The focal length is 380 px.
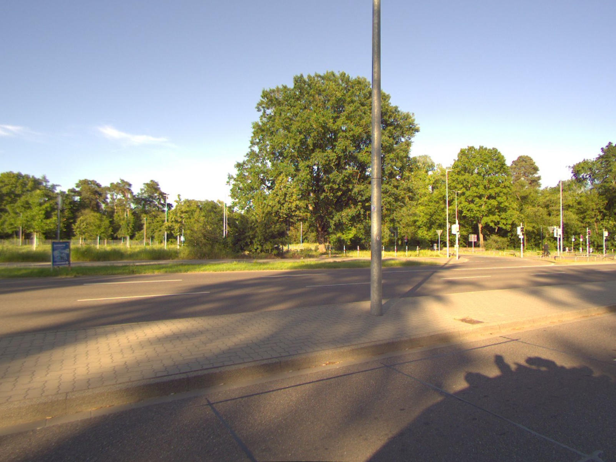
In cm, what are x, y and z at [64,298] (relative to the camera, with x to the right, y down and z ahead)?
(-526, 139, 811)

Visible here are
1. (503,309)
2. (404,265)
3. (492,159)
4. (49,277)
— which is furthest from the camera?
(492,159)

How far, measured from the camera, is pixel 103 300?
7.78 meters

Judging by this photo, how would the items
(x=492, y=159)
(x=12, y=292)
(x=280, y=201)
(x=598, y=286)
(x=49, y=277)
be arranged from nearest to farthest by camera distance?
1. (x=12, y=292)
2. (x=598, y=286)
3. (x=49, y=277)
4. (x=280, y=201)
5. (x=492, y=159)

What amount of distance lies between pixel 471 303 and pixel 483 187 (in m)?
78.6

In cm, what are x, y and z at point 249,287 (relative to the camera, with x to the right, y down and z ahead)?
(-156, 146, 1009)

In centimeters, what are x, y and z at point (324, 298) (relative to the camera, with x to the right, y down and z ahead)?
(37, 144, 846)

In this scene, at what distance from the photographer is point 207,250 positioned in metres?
25.8

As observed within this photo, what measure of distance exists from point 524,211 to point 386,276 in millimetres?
77598

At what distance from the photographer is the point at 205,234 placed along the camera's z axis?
2680cm

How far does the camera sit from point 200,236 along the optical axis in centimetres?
2601

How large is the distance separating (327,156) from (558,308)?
31.8 m

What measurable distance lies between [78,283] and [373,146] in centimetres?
915

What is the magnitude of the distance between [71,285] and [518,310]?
426 inches

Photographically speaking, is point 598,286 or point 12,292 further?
point 598,286

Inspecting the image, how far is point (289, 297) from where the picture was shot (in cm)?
857

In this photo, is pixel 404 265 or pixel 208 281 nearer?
pixel 208 281

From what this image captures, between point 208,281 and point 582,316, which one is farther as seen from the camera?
point 208,281

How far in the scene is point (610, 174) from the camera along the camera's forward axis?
78.9 m

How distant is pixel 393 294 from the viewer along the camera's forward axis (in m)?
8.23

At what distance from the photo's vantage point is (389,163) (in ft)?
130

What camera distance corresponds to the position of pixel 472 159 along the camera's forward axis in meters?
77.2

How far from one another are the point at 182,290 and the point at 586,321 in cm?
858
